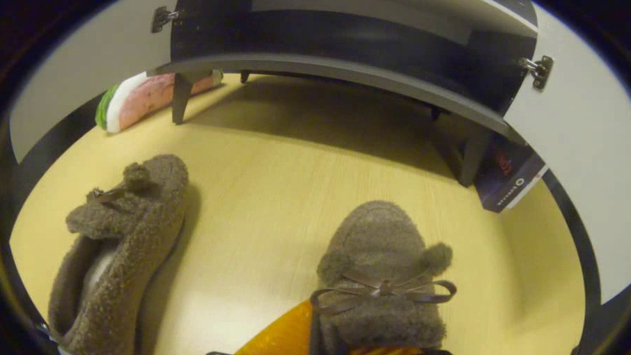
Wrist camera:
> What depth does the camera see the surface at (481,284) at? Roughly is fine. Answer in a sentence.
Along the camera's viewing axis, the surface at (481,284) is 6 inches out.
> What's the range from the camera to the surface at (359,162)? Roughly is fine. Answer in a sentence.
The distance from the camera to the surface at (359,162) comes out to 11 inches.
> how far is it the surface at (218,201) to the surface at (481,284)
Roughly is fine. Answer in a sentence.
The 3D distance between the surface at (218,201) and the surface at (481,284) comes to 12 inches.
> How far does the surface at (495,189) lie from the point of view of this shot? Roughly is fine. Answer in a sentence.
The depth of the surface at (495,189) is 9 inches.
